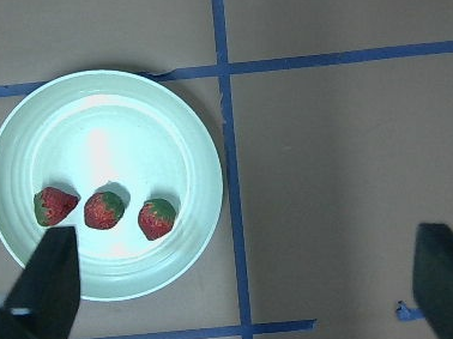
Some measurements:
remaining stroke from the jaw tips to the plate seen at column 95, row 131 (inches)	12.4
remaining stroke from the jaw tips to the small red strawberry seen at column 53, row 204 (inches)	11.3
the small red strawberry seen at column 53, row 204 left-right relation to gripper	left
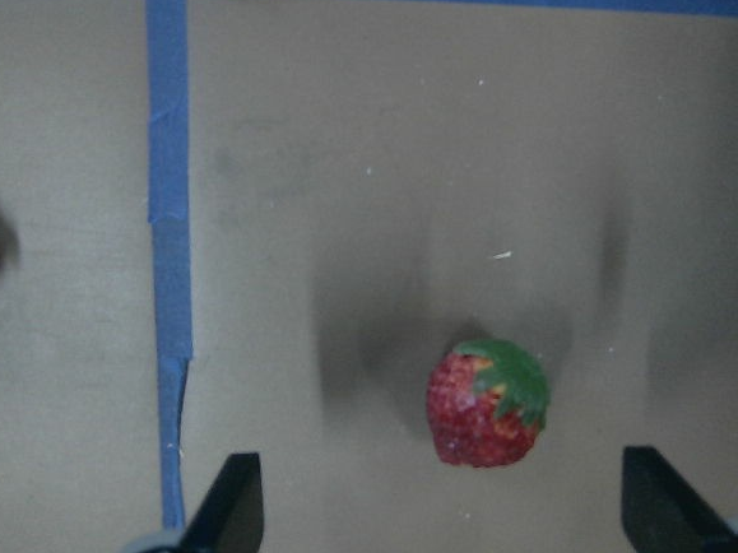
the strawberry left-right relation to gripper	right
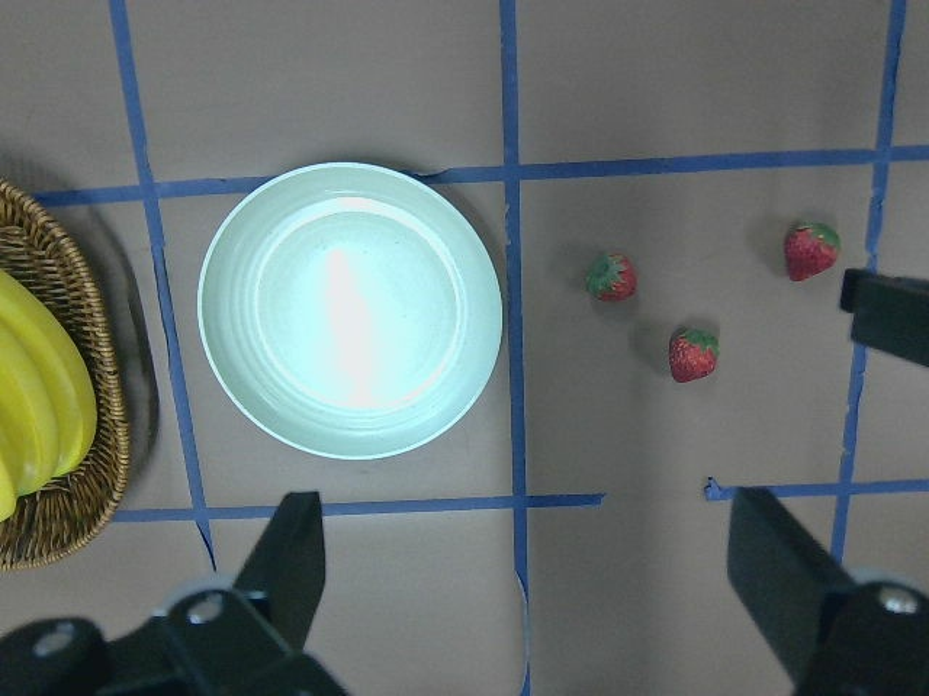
the plate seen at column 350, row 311 left-right relation to gripper	left
